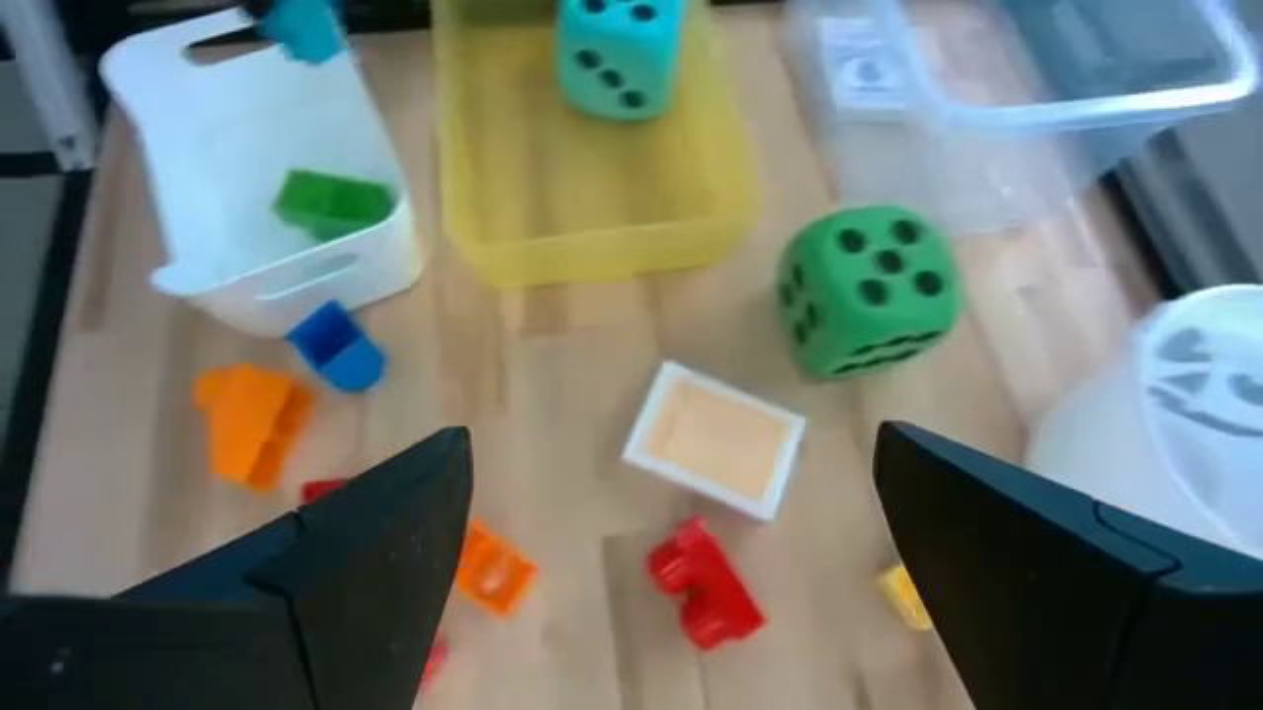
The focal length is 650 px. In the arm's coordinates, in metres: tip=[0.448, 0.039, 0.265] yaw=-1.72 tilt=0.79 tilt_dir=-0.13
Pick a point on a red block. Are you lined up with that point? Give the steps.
Red block: pixel (691, 570)
Where the gripper would land, going straight down: (655, 591)
Gap right in the image ≈ 0.019 m
Gap up in the image ≈ 0.008 m
Image right, in the arm's axes = (cos(yaw), sin(yaw)) = (cos(-1.72), sin(-1.72)) = (-0.149, -0.989)
Image up, in the arm's axes = (-sin(yaw), cos(yaw)) = (0.989, -0.149)
Move = gap right × image right + gap up × image up = 0.019 × (-0.149, -0.989) + 0.008 × (0.989, -0.149) = (0.005, -0.020) m
Target = tip + move = (0.448, 0.039) + (0.005, -0.020) = (0.453, 0.019) m
Distance to move = √(0.005² + (-0.020)²) = 0.021 m
Lined up (within 0.02 m)? 0.021 ≥ 0.02, so no
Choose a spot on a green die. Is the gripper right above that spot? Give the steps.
Green die: pixel (865, 269)
Where the gripper would land, going straight down: (655, 591)
Gap right in the image ≈ 0.115 m
Gap up in the image ≈ 0.158 m
Image right, in the arm's axes = (cos(yaw), sin(yaw)) = (cos(-1.72), sin(-1.72)) = (-0.149, -0.989)
Image up, in the arm's axes = (-sin(yaw), cos(yaw)) = (0.989, -0.149)
Move = gap right × image right + gap up × image up = 0.115 × (-0.149, -0.989) + 0.158 × (0.989, -0.149) = (0.139, -0.137) m
Target = tip + move = (0.448, 0.039) + (0.139, -0.137) = (0.587, -0.098) m
Distance to move = √(0.139² + (-0.137)²) = 0.195 m
Lined up (within 0.02 m)? 0.195 ≥ 0.02, so no
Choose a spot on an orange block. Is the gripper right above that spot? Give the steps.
Orange block: pixel (257, 403)
Where the gripper would land, going straight down: (655, 591)
Gap right in the image ≈ -0.221 m
Gap up in the image ≈ 0.093 m
Image right, in the arm's axes = (cos(yaw), sin(yaw)) = (cos(-1.72), sin(-1.72)) = (-0.149, -0.989)
Image up, in the arm's axes = (-sin(yaw), cos(yaw)) = (0.989, -0.149)
Move = gap right × image right + gap up × image up = -0.221 × (-0.149, -0.989) + 0.093 × (0.989, -0.149) = (0.125, 0.205) m
Target = tip + move = (0.448, 0.039) + (0.125, 0.205) = (0.573, 0.244) m
Distance to move = √(0.125² + 0.205²) = 0.240 m
Lined up (within 0.02 m)? 0.240 ≥ 0.02, so no
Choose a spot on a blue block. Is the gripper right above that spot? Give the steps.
Blue block: pixel (330, 342)
Where the gripper would land, going straight down: (655, 591)
Gap right in the image ≈ -0.181 m
Gap up in the image ≈ 0.126 m
Image right, in the arm's axes = (cos(yaw), sin(yaw)) = (cos(-1.72), sin(-1.72)) = (-0.149, -0.989)
Image up, in the arm's axes = (-sin(yaw), cos(yaw)) = (0.989, -0.149)
Move = gap right × image right + gap up × image up = -0.181 × (-0.149, -0.989) + 0.126 × (0.989, -0.149) = (0.152, 0.160) m
Target = tip + move = (0.448, 0.039) + (0.152, 0.160) = (0.600, 0.199) m
Distance to move = √(0.152² + 0.160²) = 0.221 m
Lined up (within 0.02 m)? 0.221 ≥ 0.02, so no
